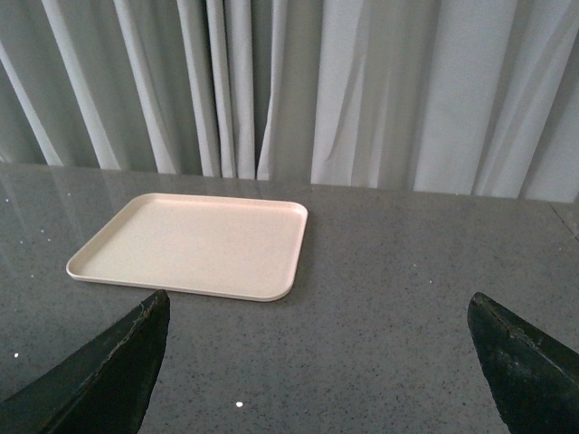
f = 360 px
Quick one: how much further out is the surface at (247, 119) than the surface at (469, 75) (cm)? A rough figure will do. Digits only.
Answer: 12
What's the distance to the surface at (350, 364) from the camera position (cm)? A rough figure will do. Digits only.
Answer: 36
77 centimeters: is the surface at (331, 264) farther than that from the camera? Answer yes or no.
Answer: No
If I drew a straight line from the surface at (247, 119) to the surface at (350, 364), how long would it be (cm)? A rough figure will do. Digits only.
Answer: 46
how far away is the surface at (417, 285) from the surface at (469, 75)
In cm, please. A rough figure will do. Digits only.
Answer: 32
